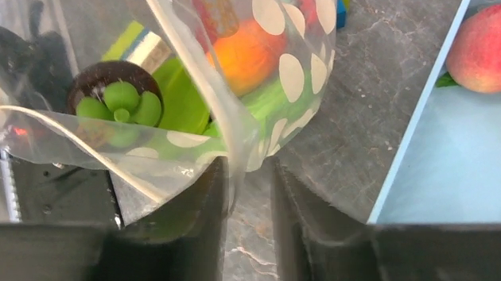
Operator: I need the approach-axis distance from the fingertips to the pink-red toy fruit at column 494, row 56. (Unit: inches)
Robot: 5.5 in
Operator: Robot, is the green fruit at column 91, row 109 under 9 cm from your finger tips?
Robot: no
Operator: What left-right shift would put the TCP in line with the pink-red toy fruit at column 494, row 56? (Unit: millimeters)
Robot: right by 202 mm
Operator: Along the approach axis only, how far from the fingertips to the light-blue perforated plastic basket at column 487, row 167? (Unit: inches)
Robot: 3.4 in
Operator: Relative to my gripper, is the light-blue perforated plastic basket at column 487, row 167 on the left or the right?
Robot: right
